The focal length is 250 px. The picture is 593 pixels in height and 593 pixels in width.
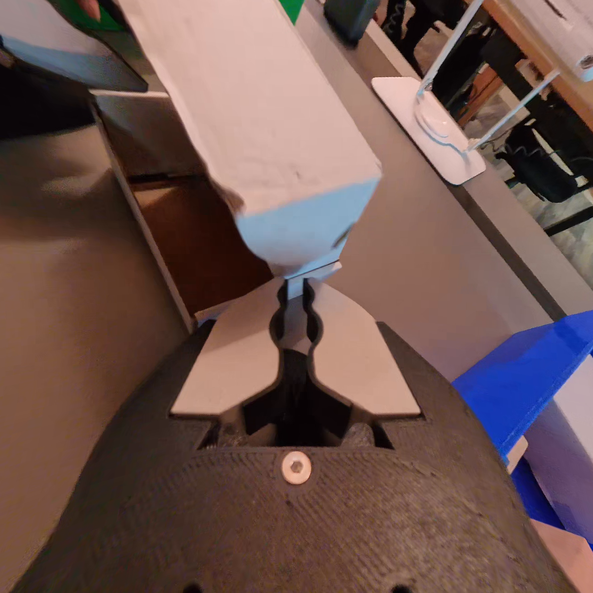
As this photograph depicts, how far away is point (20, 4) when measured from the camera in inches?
4.27

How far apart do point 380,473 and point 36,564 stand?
0.061 m

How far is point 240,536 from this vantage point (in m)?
0.041

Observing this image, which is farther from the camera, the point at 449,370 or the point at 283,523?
the point at 449,370

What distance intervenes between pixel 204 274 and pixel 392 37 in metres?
2.725

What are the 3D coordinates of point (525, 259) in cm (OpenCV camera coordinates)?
(36.8, -5.9, 40.0)

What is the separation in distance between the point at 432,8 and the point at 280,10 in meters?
1.873

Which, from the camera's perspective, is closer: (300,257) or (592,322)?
(300,257)

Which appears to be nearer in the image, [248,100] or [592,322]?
[248,100]

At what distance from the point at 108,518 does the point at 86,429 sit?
129 millimetres

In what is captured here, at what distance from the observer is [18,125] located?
16.9 centimetres

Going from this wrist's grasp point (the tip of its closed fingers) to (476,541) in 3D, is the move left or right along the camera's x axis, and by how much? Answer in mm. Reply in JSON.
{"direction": "right", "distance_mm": 30}

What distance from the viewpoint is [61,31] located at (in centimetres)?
11.6

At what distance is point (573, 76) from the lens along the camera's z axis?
0.931 feet

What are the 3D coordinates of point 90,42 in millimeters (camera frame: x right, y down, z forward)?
(-101, -124, 122)

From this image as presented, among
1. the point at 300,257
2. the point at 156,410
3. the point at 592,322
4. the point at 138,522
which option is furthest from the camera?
the point at 592,322

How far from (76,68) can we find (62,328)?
138 mm

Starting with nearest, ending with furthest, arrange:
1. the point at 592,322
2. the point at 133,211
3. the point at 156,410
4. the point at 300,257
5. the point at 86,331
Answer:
the point at 156,410 → the point at 300,257 → the point at 86,331 → the point at 133,211 → the point at 592,322

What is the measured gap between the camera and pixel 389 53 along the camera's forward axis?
0.484 metres

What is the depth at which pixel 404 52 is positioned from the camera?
1959 mm

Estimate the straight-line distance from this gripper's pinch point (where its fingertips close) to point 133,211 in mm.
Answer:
130

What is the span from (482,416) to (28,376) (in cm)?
25.9

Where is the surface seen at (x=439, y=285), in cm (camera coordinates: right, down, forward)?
(17.0, -1.3, 29.6)

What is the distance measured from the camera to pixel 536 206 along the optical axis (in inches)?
95.69

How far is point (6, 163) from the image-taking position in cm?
16.6

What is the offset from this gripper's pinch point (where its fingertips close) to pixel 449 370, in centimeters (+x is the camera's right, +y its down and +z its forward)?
(15.6, 8.4, 10.9)

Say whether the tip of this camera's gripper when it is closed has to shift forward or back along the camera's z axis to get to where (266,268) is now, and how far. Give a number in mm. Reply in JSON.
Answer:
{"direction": "forward", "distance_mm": 66}
